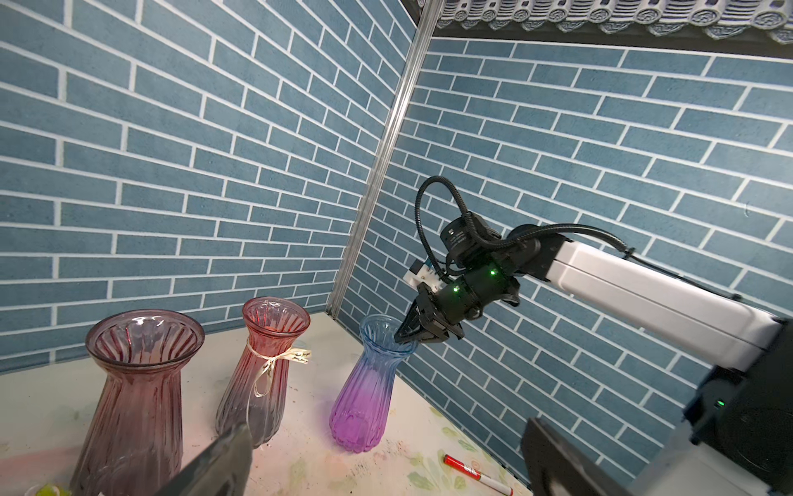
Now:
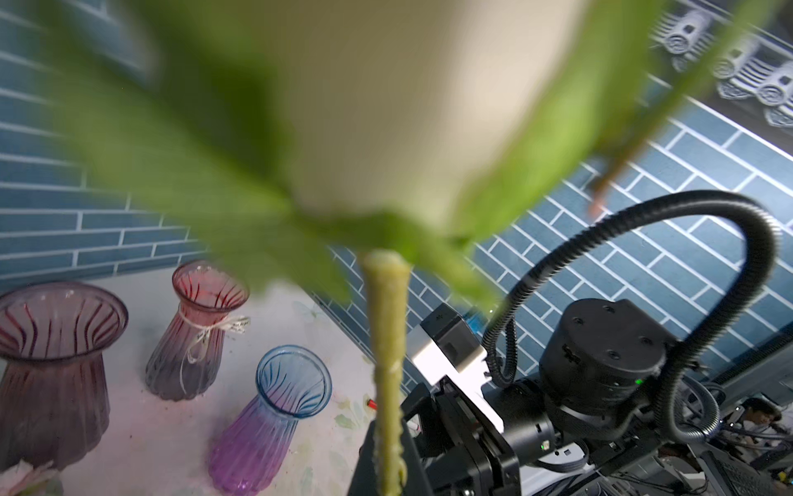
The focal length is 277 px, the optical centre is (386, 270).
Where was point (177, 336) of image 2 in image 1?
[245, 371]
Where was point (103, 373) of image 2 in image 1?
[179, 400]
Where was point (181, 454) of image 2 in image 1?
out of view
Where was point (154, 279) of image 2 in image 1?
[226, 338]
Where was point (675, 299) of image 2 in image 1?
out of view
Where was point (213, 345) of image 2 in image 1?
[277, 378]
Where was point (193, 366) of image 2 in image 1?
[258, 403]
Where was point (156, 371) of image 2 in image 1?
[225, 415]
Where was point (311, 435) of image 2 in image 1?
[383, 495]
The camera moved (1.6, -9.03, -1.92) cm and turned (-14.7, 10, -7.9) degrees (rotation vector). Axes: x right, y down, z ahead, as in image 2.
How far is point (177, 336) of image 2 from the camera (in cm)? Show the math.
In image 1: (245, 371)
Lens distortion: small, but non-square pixels can throw off triangulation
Depth ≈ 41.7 cm
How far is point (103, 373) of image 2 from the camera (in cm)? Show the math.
In image 1: (179, 400)
Lens distortion: small, but non-square pixels can throw off triangulation
Depth ≈ 33.1 cm
